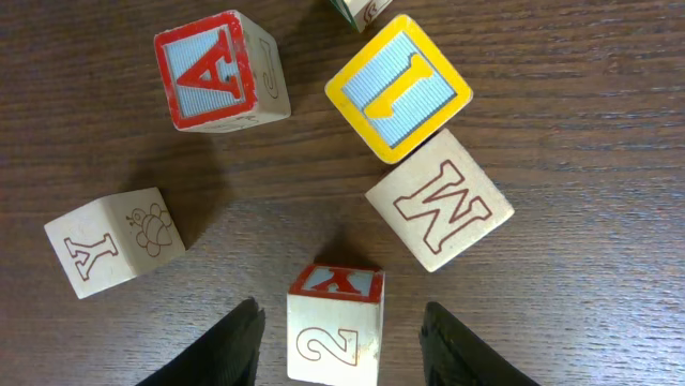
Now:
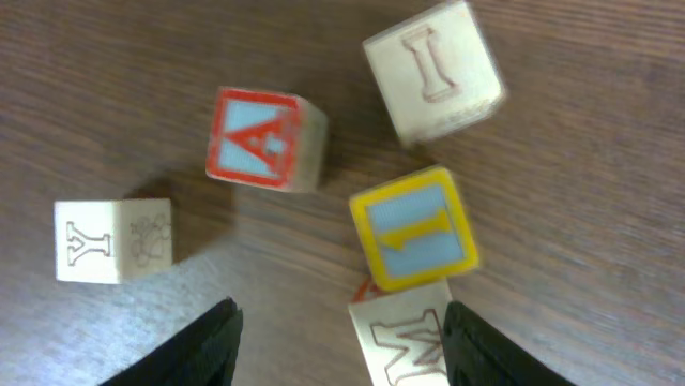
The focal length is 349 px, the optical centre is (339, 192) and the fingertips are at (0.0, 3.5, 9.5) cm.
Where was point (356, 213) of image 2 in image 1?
[336, 99]
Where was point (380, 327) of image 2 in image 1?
[403, 201]
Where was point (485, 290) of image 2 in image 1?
[490, 139]
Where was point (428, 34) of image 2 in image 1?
out of view
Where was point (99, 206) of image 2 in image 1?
[86, 209]
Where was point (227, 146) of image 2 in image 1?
[184, 93]
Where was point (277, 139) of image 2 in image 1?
[229, 62]
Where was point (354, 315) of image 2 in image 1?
[373, 200]
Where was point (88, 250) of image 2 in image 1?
[95, 257]
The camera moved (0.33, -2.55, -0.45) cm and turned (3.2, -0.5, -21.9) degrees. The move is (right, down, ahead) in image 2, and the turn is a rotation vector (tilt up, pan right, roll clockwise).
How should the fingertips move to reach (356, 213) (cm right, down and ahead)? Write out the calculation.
Match in image 1: (336, 99)
Lens distortion: small
With the camera's turn undone = (336, 99) rotated by (-3.2, 0.5, 21.9) degrees = (370, 125)
Disparity in y = 125 - 213 = -88 px
Pixels from centre = 125 - 192 = -67 px
Depth = (focal length * move down - pixels from centre * move ahead) / disparity = (349 * (-2.55) - (-67) * (-0.45)) / (-88) = (-889.95 - 30.15) / (-88) = -920.1 / (-88) = 10.5 cm
Right of the camera = (x - centre x) * depth / focal length = (356 - 339) * 10.5 / 349 = 0.5 cm
Down from the camera = (y - centre y) * depth / focal length = (213 - 192) * 10.5 / 349 = 0.6 cm
Offset = (right, down, depth) - fingertips = (0.5, 0.6, 10.5) - (0.0, 3.5, 9.5) = (0.5, -2.9, 1.0) cm
Between the fingers? no
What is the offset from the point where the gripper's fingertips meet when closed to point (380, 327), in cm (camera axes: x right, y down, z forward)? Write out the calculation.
Match in image 1: (403, 201)
Lens distortion: small
With the camera's turn undone = (403, 201) rotated by (-3.2, 0.5, 21.9) degrees = (395, 244)
Disparity in y = 244 - 327 = -83 px
Pixels from centre = 244 - 192 = 52 px
Depth = (focal length * move down - pixels from centre * move ahead) / disparity = (349 * (-2.55) - 52 * (-0.45)) / (-83) = (-889.95 - (-23.4)) / (-83) = -866.55 / (-83) = 10.4 cm
Right of the camera = (x - centre x) * depth / focal length = (380 - 339) * 10.4 / 349 = 1.2 cm
Down from the camera = (y - centre y) * depth / focal length = (327 - 192) * 10.4 / 349 = 4.0 cm
Offset = (right, down, depth) - fingertips = (1.2, 4.0, 10.4) - (0.0, 3.5, 9.5) = (1.2, 0.5, 0.9) cm
Between the fingers? maybe
